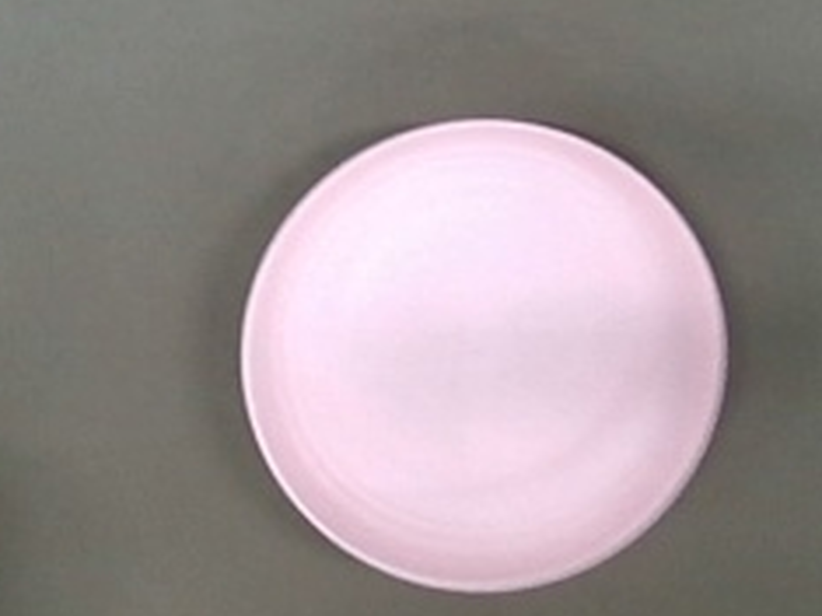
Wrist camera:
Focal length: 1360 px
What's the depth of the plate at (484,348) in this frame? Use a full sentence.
From where the picture was taken, the plate at (484,348) is about 58.6 centimetres away.
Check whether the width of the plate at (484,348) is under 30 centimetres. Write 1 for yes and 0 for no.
1
